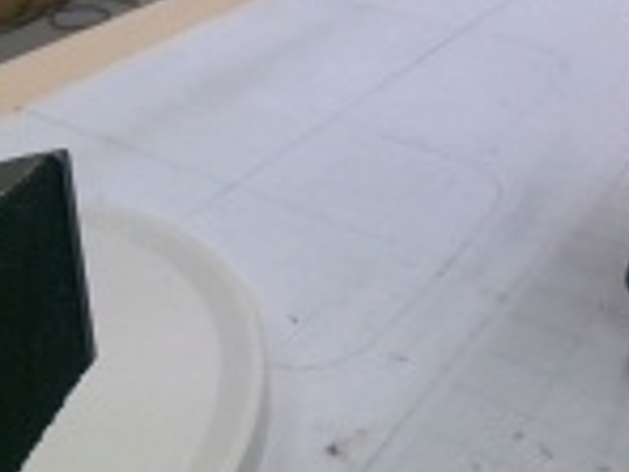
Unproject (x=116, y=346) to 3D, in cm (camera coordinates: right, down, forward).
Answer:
(-5.8, 3.2, 29.2)

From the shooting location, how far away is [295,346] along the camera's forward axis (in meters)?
0.305

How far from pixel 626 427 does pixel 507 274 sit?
0.260ft

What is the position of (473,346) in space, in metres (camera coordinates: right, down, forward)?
(0.053, 0.036, 0.301)

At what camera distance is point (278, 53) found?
509 millimetres

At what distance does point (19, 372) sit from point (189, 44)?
1.477 ft

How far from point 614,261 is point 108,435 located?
0.613ft

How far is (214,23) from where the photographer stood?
1.794ft

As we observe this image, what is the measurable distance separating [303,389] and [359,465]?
0.035m

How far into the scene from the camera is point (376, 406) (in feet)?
0.921

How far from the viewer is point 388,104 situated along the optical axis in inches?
17.83

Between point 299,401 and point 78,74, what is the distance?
0.893ft

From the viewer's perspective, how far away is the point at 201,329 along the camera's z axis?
0.296 metres

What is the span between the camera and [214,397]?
271 mm

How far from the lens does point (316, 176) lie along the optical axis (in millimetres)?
393

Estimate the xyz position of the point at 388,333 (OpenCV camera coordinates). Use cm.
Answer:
(2.5, 3.2, 30.8)

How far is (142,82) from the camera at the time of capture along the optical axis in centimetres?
47.5
